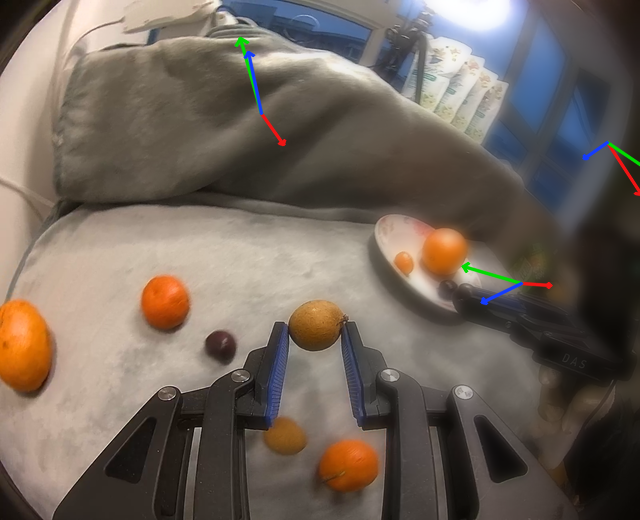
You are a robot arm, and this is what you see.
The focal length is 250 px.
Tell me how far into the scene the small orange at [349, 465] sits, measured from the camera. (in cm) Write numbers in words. Eleven centimetres.
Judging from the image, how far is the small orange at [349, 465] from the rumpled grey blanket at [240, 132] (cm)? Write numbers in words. Twenty-nine centimetres.
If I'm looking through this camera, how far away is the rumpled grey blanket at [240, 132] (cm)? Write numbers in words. Twenty-two centimetres.
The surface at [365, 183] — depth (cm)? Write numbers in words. Thirty-two centimetres.
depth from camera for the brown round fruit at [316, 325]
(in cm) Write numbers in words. Twelve centimetres.
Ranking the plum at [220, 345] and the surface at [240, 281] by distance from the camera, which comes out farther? The surface at [240, 281].
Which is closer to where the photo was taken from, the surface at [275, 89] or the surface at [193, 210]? The surface at [275, 89].
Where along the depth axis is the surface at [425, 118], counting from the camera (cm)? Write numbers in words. Twenty-six centimetres.
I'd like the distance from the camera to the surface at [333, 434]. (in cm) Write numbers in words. Fourteen centimetres.
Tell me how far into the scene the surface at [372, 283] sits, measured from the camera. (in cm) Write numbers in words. Twenty-seven centimetres.
